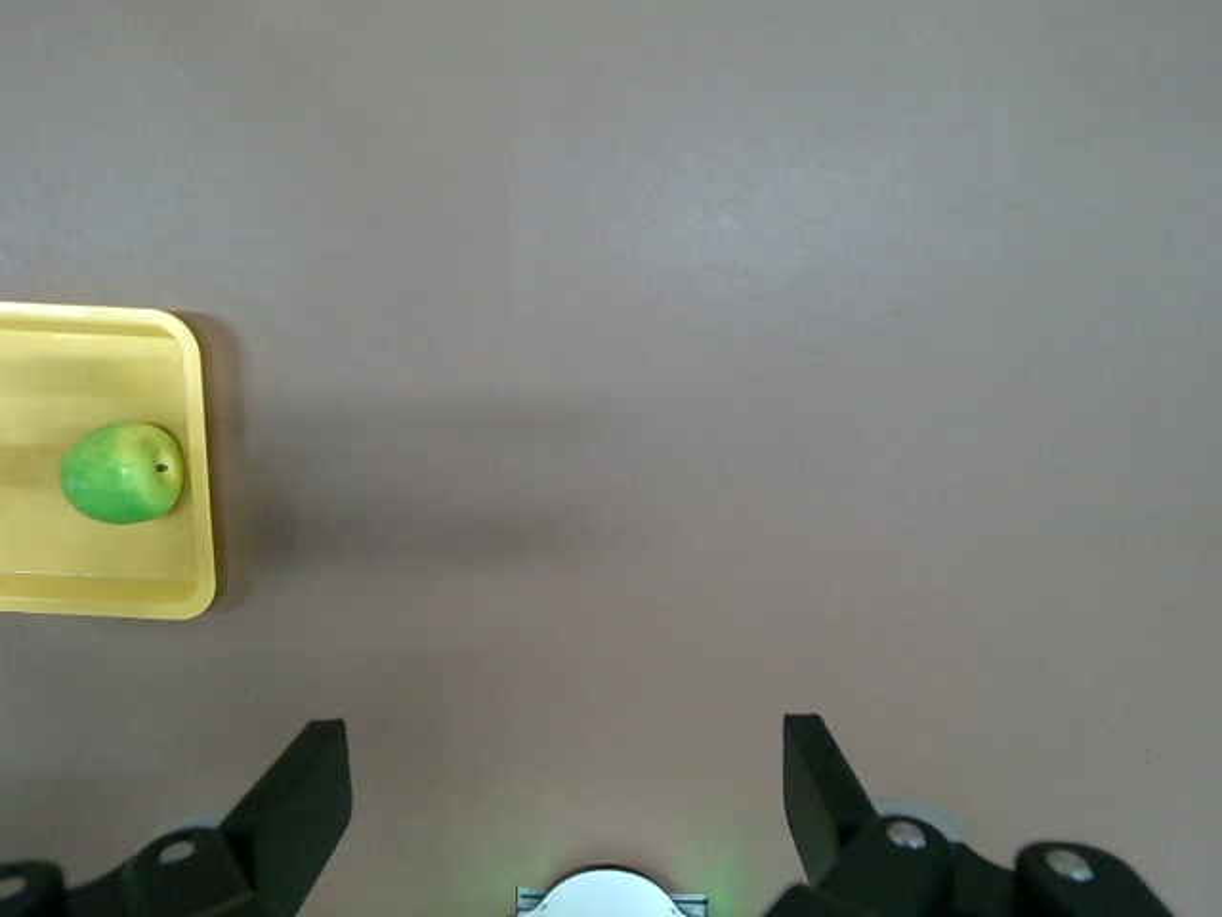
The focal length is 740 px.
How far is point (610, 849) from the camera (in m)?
0.71
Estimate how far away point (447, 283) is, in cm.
59.8
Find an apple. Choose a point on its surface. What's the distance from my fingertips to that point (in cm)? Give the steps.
Where the fingertips would meet: pixel (566, 730), depth ≈ 16.4 cm
Apple: pixel (125, 469), depth ≈ 56.5 cm
Ahead = object depth - fingertip depth = 56.5 - 16.4 = 40.1 cm
Right of the fingertips ≈ -36.8 cm
Down from the fingertips ≈ -5.4 cm
Straight-line distance = sqrt(ahead^2 + right^2 + down^2) = sqrt(40.1^2 + (-36.8)^2 + (-5.4)^2) = 54.7 cm
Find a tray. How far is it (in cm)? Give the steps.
Location: (83, 367)
Opposite edges: (107, 308), (107, 616)
Size in pixels = 616 - 308 = 308 px
Physical size ≈ 26.6 cm
Depth = focal length * physical size / size in pixels = 740 * 26.6 / 308 = 63.9 cm
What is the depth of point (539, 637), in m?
0.67
